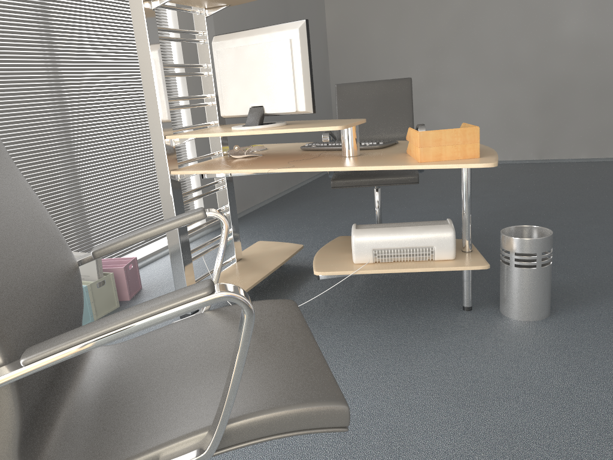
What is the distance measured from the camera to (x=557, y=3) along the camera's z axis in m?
5.53

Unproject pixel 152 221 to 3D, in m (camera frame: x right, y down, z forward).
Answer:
(-1.07, -0.06, 3.71)

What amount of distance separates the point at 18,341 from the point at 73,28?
2757 mm

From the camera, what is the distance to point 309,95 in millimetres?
2221

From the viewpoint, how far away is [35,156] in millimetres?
2821

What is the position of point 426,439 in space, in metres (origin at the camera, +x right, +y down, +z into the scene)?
(0.36, 0.63, 1.58)

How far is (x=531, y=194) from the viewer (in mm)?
4526

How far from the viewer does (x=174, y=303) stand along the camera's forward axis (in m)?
0.73

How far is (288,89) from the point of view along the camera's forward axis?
2.23 m

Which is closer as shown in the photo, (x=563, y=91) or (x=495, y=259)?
(x=495, y=259)

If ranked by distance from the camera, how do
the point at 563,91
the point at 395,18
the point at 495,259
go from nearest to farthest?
the point at 495,259
the point at 563,91
the point at 395,18

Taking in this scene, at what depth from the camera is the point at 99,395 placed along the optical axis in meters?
1.04

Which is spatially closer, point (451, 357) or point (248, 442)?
point (248, 442)

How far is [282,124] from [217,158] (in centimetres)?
56

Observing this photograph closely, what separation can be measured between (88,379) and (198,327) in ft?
0.82

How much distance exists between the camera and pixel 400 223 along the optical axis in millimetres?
2316

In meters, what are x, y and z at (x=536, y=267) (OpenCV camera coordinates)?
(1.03, 0.17, 2.38)

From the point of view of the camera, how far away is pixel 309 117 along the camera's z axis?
19.9 ft

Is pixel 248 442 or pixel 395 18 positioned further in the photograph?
pixel 395 18

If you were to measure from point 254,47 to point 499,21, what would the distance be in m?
4.46

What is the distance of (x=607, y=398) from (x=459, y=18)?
5.17 meters

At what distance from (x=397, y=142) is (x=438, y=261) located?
0.70m

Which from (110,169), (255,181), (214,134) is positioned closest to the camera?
(214,134)
